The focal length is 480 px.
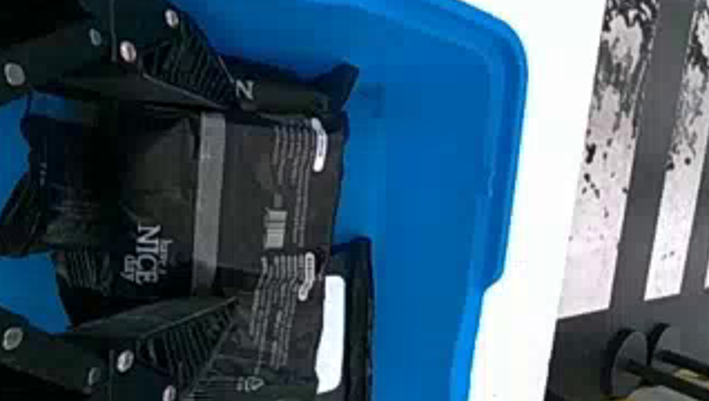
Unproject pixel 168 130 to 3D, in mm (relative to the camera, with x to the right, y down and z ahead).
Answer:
(-62, -24, 168)

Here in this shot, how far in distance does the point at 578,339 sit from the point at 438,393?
1.92 m

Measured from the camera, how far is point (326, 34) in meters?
0.20

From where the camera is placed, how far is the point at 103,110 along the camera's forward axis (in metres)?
0.18

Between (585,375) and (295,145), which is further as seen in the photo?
(585,375)

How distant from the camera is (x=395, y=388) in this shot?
0.839 ft

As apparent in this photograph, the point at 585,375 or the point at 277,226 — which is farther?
the point at 585,375

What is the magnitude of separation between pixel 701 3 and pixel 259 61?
8.368 feet

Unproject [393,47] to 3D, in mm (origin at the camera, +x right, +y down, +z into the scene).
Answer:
(17, -66, 209)

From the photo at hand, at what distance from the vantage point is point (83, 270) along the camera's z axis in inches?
7.28

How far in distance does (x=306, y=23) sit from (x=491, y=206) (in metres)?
0.11

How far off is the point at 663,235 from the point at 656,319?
0.44 meters

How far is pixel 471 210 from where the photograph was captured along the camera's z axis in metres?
0.23

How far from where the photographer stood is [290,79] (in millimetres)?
235

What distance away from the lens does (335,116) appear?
223 mm

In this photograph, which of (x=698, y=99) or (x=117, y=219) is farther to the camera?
(x=698, y=99)

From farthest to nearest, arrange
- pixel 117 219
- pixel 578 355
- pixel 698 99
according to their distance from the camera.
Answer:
pixel 698 99
pixel 578 355
pixel 117 219

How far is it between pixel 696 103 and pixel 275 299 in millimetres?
2609

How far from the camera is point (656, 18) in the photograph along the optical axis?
6.062 ft

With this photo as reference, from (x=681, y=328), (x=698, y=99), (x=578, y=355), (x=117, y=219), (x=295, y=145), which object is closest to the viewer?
(x=117, y=219)

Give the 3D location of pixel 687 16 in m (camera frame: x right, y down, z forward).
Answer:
(1.455, -0.807, 1.983)

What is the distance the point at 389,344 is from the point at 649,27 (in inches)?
82.24

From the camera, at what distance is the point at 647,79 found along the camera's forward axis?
1871 mm
